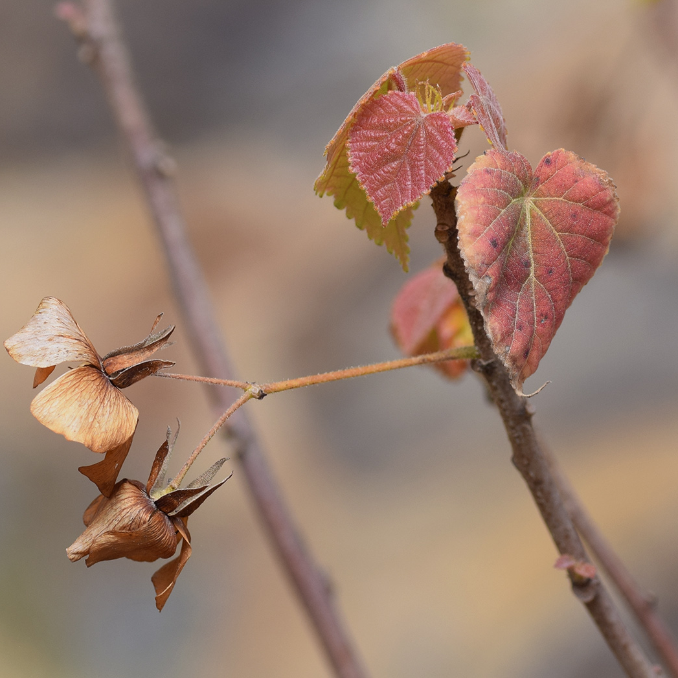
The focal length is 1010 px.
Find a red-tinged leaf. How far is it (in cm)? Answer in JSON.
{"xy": [531, 245], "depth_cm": 13.6}
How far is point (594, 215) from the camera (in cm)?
13.6
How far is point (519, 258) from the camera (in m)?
0.135
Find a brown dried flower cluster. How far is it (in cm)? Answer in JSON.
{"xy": [111, 435], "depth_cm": 13.3}
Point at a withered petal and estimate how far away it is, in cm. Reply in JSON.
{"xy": [86, 410], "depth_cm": 13.3}
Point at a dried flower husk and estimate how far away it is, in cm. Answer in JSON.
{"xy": [146, 522], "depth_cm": 13.7}
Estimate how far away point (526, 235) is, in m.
0.137
